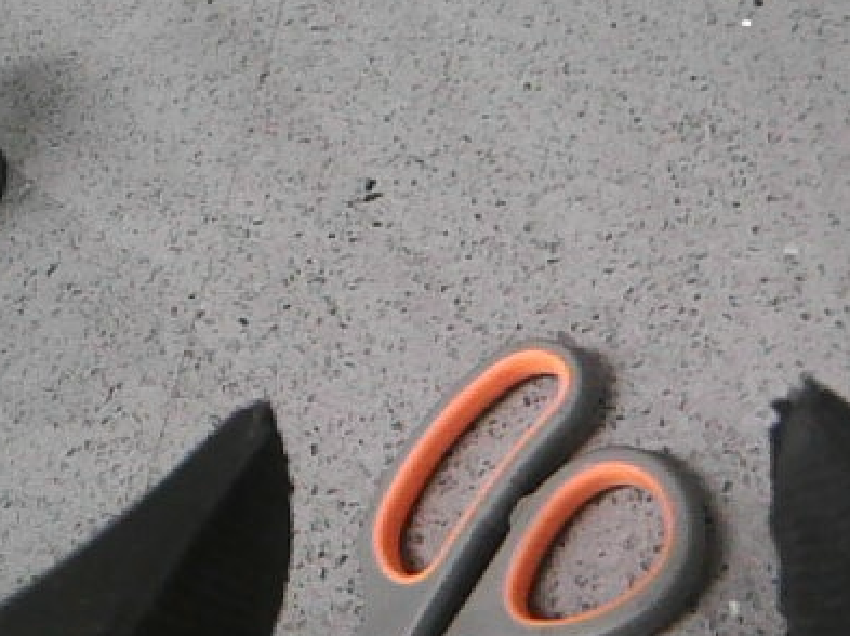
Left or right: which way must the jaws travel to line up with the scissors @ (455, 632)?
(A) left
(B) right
A

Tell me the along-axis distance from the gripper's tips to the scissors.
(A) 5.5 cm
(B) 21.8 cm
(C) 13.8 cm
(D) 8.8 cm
D

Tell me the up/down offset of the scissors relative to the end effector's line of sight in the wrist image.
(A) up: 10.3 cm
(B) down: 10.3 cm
B

